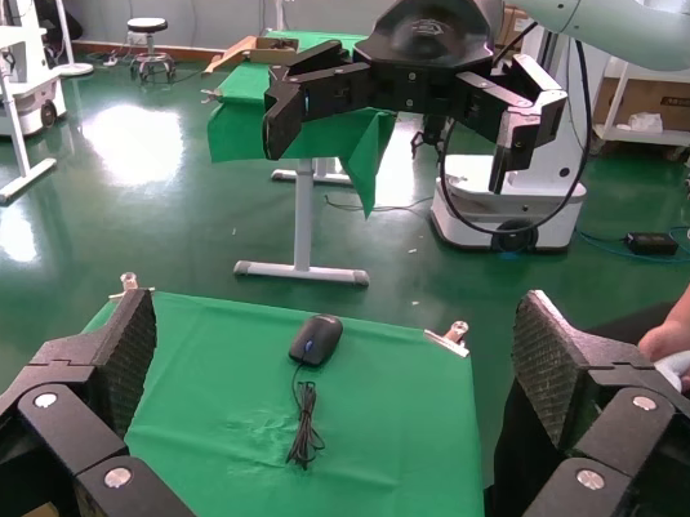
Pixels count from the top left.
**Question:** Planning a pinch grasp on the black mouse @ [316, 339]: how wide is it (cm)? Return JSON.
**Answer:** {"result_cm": 6.1}

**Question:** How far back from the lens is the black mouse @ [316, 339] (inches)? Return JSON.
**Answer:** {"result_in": 32.2}

